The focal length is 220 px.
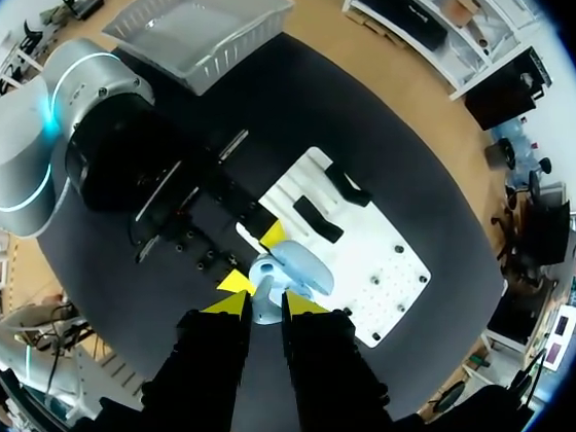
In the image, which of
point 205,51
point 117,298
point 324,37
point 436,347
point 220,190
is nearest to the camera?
point 220,190

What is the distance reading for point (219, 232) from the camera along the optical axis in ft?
0.915

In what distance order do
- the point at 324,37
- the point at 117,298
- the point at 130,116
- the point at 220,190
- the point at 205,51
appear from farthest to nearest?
the point at 324,37 → the point at 205,51 → the point at 117,298 → the point at 220,190 → the point at 130,116

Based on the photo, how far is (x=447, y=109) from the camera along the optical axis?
1.186 meters

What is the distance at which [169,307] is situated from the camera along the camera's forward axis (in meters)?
0.266

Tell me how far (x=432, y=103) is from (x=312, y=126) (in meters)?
1.510

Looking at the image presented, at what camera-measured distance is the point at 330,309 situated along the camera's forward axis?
28.7 cm

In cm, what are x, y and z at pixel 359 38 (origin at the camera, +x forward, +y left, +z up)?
(112.7, -54.5, 128.4)

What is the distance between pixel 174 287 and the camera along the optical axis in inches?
10.56

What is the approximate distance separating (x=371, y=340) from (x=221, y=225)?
0.296 m

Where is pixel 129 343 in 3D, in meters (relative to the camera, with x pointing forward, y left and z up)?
(0.252, 0.270, -0.223)

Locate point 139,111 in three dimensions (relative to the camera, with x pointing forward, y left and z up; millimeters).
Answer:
(82, 74, 53)

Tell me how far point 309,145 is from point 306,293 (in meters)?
0.219

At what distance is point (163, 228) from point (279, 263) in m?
0.085

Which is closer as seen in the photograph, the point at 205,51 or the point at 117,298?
the point at 117,298

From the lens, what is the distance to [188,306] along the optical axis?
0.269m

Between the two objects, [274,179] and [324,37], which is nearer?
[274,179]

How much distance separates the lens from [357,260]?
29.3cm

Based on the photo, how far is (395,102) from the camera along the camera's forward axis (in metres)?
1.127

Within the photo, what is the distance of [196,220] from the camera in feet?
0.905

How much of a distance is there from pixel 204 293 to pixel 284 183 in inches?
7.38

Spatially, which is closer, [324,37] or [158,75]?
[158,75]

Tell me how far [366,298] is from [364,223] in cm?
11.2
